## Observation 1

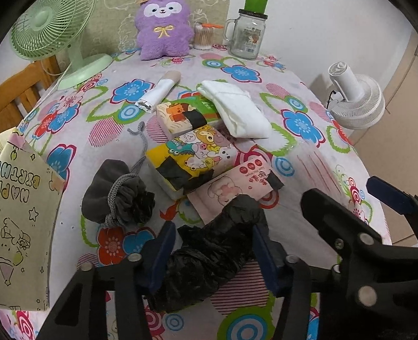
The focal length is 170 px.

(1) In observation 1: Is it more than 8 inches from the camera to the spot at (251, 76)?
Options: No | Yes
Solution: Yes
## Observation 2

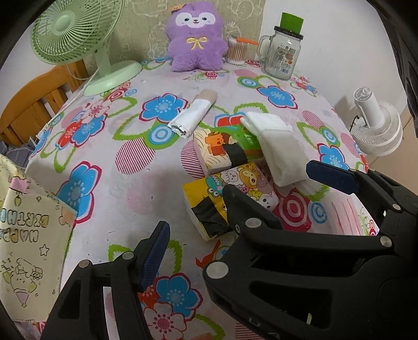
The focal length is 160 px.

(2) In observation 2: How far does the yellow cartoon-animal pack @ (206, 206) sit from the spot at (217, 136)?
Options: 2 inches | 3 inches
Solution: 3 inches
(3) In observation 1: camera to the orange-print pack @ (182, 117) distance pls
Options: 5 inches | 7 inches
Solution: 7 inches
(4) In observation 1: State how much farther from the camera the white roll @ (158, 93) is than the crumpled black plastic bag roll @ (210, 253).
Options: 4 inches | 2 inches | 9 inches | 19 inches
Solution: 4 inches
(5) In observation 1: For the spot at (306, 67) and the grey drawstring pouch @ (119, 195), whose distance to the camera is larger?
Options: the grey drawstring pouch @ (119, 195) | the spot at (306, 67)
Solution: the spot at (306, 67)
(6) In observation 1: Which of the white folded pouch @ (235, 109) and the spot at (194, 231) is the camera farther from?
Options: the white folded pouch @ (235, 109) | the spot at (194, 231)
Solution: the white folded pouch @ (235, 109)
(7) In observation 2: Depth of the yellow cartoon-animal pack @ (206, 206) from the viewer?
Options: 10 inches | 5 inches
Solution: 5 inches
